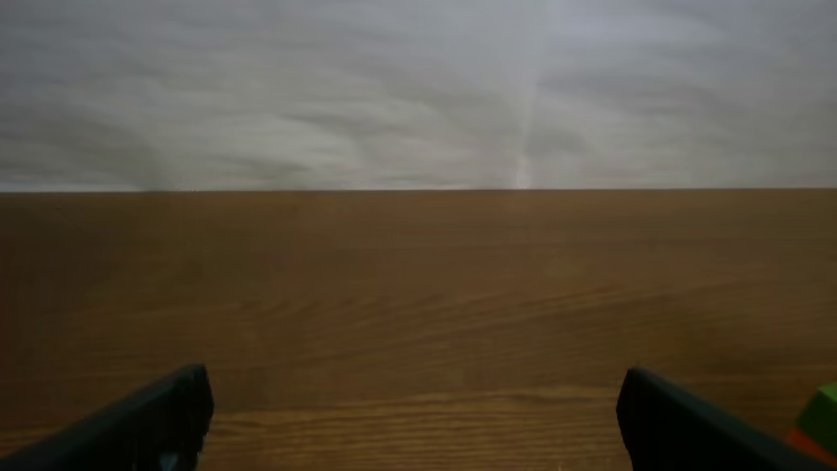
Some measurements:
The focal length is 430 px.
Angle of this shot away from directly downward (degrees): 61
